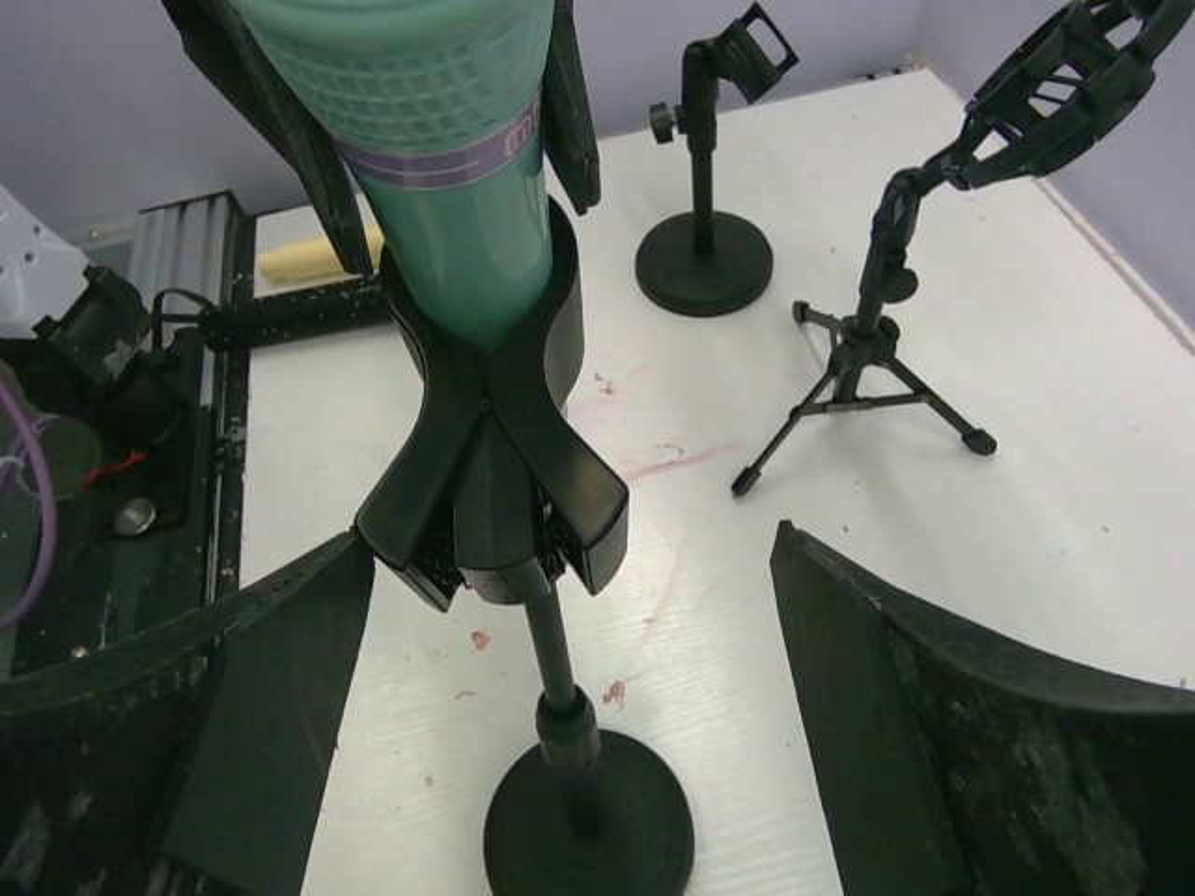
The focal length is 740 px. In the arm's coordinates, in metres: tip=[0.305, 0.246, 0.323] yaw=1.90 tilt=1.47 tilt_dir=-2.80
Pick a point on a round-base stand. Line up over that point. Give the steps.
Round-base stand: pixel (637, 850)
Going straight down, the gripper lands at: (572, 548)
Offset right in the image ≈ 0.005 m
Offset up in the image ≈ -0.026 m
Image right, in the arm's axes = (cos(yaw), sin(yaw)) = (cos(1.90), sin(1.90)) = (-0.323, 0.946)
Image up, in the arm's axes = (-sin(yaw), cos(yaw)) = (-0.946, -0.323)
Move = offset right × image right + offset up × image up = 0.005 × (-0.323, 0.946) + (-0.026) × (-0.946, -0.323) = (0.023, 0.013) m
Target = tip + move = (0.305, 0.246) + (0.023, 0.013) = (0.328, 0.259) m
Length of the move = √(0.023² + 0.013²) = 0.026 m
Lined up to begin with (within 0.02 m)? 0.026 ≥ 0.02, so no
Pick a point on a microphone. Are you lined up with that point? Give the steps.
Microphone: pixel (421, 88)
Going straight down, the gripper lands at: (572, 548)
Offset right in the image ≈ -0.013 m
Offset up in the image ≈ 0.026 m
Image right, in the arm's axes = (cos(yaw), sin(yaw)) = (cos(1.90), sin(1.90)) = (-0.323, 0.946)
Image up, in the arm's axes = (-sin(yaw), cos(yaw)) = (-0.946, -0.323)
Move = offset right × image right + offset up × image up = -0.013 × (-0.323, 0.946) + 0.026 × (-0.946, -0.323) = (-0.020, -0.021) m
Target = tip + move = (0.305, 0.246) + (-0.020, -0.021) = (0.285, 0.225) m
Length of the move = √((-0.020)² + (-0.021)²) = 0.029 m
Lined up (within 0.02 m)? 0.029 ≥ 0.02, so no
